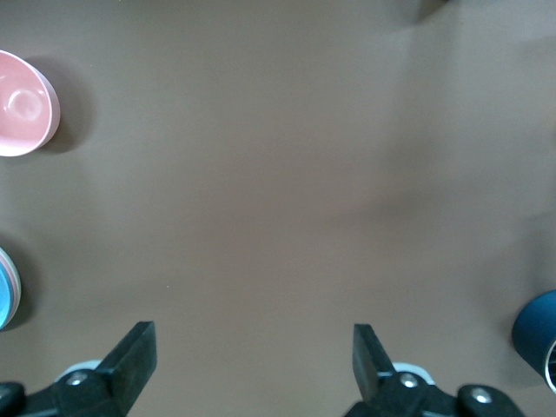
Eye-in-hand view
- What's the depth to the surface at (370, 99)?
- Approximately 50.1 centimetres
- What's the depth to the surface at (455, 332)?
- Approximately 60.6 centimetres
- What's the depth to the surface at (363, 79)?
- Approximately 49.4 centimetres
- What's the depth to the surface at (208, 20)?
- Approximately 47.0 centimetres
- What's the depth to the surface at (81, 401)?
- Approximately 9.4 centimetres
